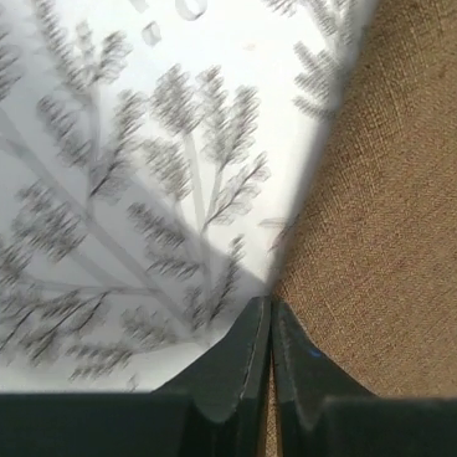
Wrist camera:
How big is the sideways gap from the hand to the cloth at (x=437, y=267), and which way, in mm? Roughly is fine. Spell it out.
Right: sixty-one millimetres.

how far ahead along the gripper direction is the cloth at (x=437, y=267)
(in mm) Roughly is fine. Spell it out.
Twenty-nine millimetres.

